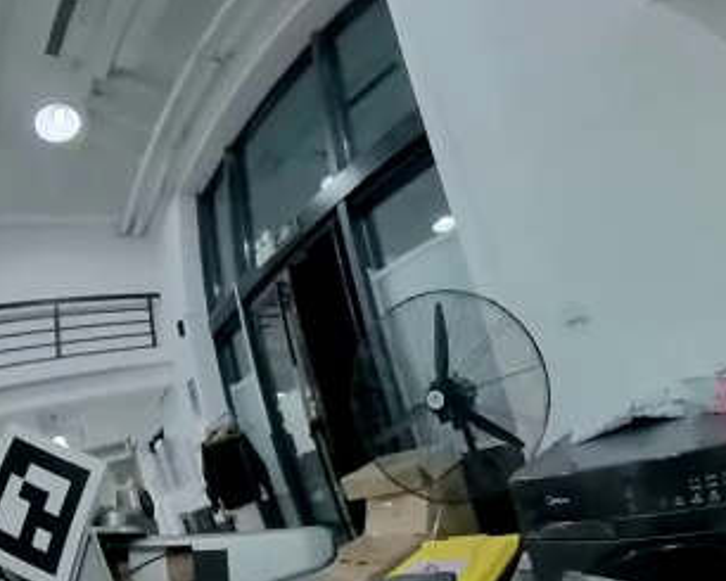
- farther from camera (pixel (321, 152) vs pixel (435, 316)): pixel (321, 152)
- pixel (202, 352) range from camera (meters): 4.23
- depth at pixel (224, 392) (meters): 4.16
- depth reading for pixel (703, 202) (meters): 0.84
